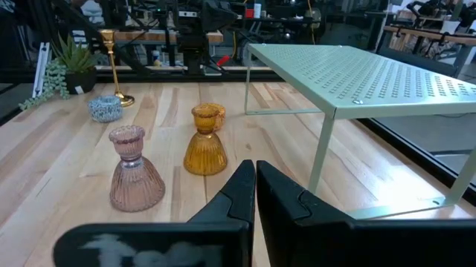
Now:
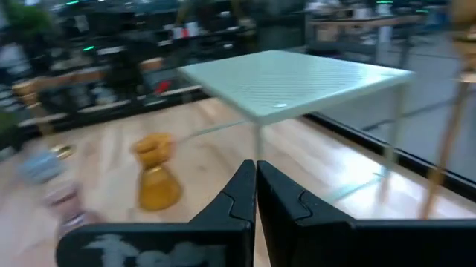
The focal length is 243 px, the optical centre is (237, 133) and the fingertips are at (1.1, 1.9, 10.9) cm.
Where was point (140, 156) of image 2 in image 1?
[198, 120]
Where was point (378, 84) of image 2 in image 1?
[467, 104]
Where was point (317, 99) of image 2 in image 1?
[401, 105]
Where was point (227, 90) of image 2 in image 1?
[299, 75]
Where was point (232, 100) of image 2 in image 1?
[305, 85]
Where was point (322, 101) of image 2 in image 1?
[404, 108]
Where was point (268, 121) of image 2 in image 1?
[339, 115]
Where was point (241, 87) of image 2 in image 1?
[313, 75]
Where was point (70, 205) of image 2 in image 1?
[131, 148]
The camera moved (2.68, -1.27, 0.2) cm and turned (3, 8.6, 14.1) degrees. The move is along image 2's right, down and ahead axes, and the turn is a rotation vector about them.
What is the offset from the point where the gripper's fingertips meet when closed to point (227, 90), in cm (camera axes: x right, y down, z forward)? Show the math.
Match in image 1: (299, 75)
Lens distortion: small
Corrected for the turn = (299, 75) rotated by (-3, -8.6, -14.1) degrees = (247, 81)
Shift in x = 247 − 227 = 20 px
Pixels from centre = 247 − 237 = 10 px
Depth = (focal length × move right − pixels from centre × move ahead) ÷ shift = (243 × 2.68 − 10 × 0.2) ÷ 20 = (651.24 − 2) ÷ 20 = 649.24 ÷ 20 = 32.5 cm
Right of the camera ≈ -1.3 cm
Down from the camera ≈ -5.9 cm
From the fingertips = (right, down, depth) − fingertips = (-1.3, -5.9, 32.5) − (1.1, 1.9, 10.9) = (-2.4, -7.8, 21.6) cm
Would the fingertips close on that exact spot? no
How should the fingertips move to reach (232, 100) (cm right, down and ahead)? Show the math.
Match in image 1: (305, 85)
Lens distortion: small
Corrected for the turn = (305, 85) rotated by (-3, -8.6, -14.1) degrees = (255, 89)
Shift in x = 255 − 232 = 23 px
Pixels from centre = 255 − 237 = 18 px
Depth = (focal length × move right − pixels from centre × move ahead) ÷ shift = (243 × 2.68 − 18 × 0.2) ÷ 23 = (651.24 − 3.6) ÷ 23 = 647.64 ÷ 23 = 28.2 cm
Right of the camera = (x − centre x) × depth ÷ focal length = (232 − 237) × 28.2 ÷ 243 = -0.6 cm
Down from the camera = (y − centre y) × depth ÷ focal length = (100 − 133) × 28.2 ÷ 243 = -3.8 cm
From the fingertips = (right, down, depth) − fingertips = (-0.6, -3.8, 28.2) − (1.1, 1.9, 10.9) = (-1.7, -5.7, 17.3) cm
Would the fingertips close on that exact spot? no
